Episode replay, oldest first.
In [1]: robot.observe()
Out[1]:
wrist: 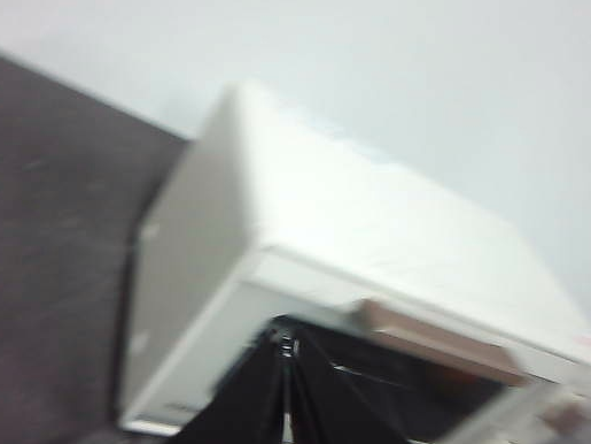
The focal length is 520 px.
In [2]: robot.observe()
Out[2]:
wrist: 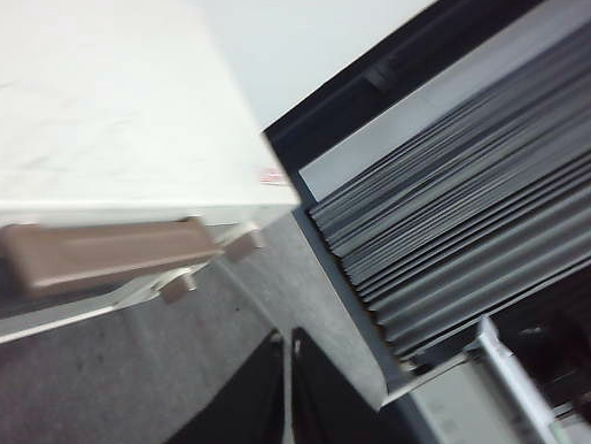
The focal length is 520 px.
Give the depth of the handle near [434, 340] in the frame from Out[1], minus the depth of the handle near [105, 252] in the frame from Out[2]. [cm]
8.6
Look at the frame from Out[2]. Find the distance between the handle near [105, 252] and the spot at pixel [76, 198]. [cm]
2.9
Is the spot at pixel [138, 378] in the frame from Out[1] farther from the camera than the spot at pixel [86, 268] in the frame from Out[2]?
Yes
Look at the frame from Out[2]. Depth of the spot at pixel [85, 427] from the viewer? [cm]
40.0
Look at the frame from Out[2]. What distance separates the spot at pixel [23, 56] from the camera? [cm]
22.2
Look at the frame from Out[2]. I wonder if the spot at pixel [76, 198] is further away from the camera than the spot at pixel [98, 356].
No
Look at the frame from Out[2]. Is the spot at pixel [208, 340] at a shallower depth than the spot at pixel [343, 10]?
Yes
